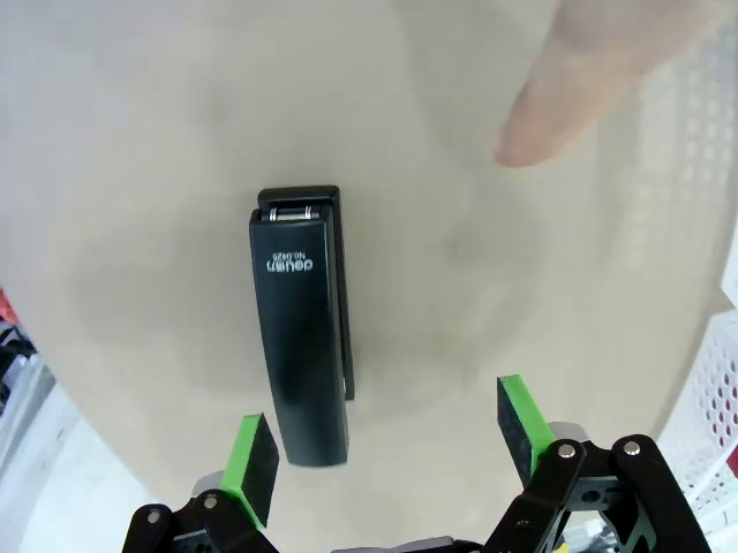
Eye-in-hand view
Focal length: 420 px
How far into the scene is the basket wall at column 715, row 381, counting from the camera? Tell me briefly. About 19.9 centimetres from the camera.
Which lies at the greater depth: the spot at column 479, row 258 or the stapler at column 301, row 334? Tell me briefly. The spot at column 479, row 258 is deeper.
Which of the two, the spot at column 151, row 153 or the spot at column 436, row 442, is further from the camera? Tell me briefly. That's the spot at column 436, row 442.
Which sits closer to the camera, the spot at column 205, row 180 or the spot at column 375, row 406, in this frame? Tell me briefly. That would be the spot at column 205, row 180.
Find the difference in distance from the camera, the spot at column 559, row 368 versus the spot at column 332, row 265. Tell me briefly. Roughly 7.9 centimetres farther from the camera.
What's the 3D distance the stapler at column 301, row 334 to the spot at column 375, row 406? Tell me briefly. About 10.6 centimetres.
